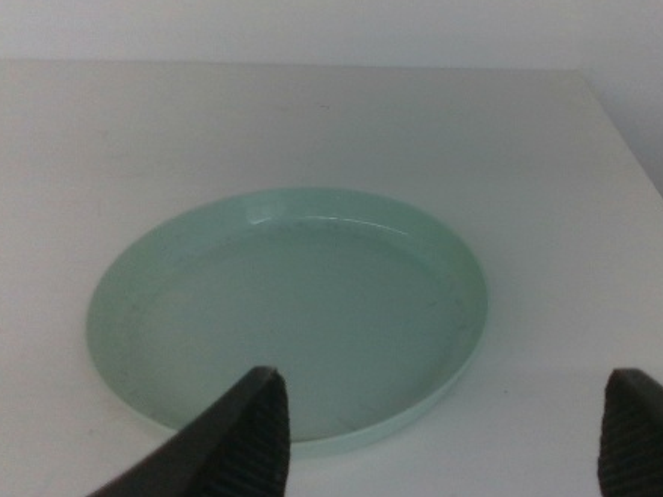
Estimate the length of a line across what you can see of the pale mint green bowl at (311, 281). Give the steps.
Physical size ≈ 18.4 cm
Opposite edges: (106, 274), (472, 355)
Size in the image = √((472 - 106)² + (355 - 274)²) = 375 px
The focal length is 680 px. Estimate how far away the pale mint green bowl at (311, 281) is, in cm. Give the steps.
Depth = focal length × physical size / size in the image = 680 × 18.4 / 375 = 33.4 cm
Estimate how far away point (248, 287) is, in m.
0.355
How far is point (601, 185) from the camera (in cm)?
45.5
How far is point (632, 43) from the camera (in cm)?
61.6
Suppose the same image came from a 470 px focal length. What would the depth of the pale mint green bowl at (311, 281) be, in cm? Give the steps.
Depth = focal length × physical size / size in the image = 470 × 18.4 / 375 = 23.1 cm
